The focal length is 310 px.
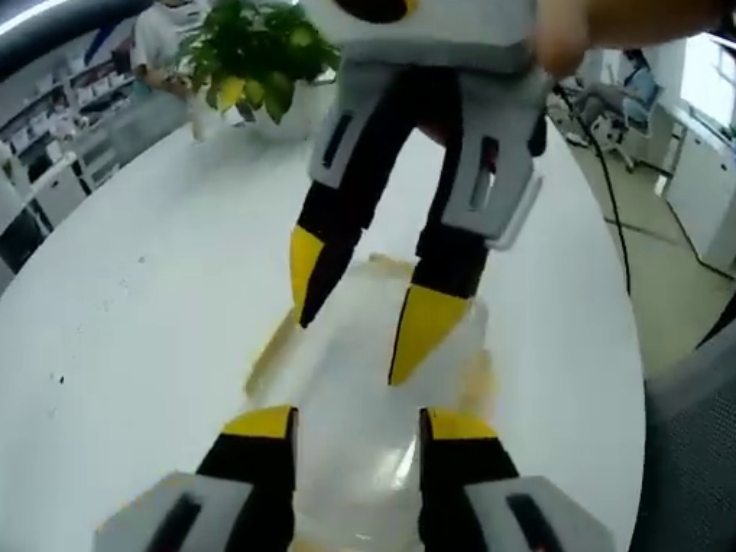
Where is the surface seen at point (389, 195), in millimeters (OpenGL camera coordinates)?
(28, 103, -385)

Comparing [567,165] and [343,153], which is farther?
[567,165]

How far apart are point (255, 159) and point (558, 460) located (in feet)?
1.997

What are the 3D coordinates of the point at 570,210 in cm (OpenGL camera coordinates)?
(27.8, 8.8, -34.5)

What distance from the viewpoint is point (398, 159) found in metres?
0.455

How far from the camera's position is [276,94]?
0.428 meters

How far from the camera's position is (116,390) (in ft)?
0.702

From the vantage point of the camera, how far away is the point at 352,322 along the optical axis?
259 millimetres

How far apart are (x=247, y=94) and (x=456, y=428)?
20.11 inches

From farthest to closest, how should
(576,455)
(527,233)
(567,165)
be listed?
(567,165)
(527,233)
(576,455)

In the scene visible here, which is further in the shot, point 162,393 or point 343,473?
point 162,393

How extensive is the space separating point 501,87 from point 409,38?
0.117 feet

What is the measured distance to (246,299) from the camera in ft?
0.938

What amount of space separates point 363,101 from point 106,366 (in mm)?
355

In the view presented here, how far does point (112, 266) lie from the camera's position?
349 mm

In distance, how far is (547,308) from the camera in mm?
248

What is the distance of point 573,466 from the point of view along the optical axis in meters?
0.152

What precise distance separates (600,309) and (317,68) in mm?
560

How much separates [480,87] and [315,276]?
0.107m

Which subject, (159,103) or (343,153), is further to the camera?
(159,103)

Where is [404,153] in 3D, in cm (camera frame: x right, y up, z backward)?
(6.0, 19.8, -46.8)

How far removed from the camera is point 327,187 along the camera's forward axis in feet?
0.424

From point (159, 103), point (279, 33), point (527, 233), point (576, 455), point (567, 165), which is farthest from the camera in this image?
point (159, 103)
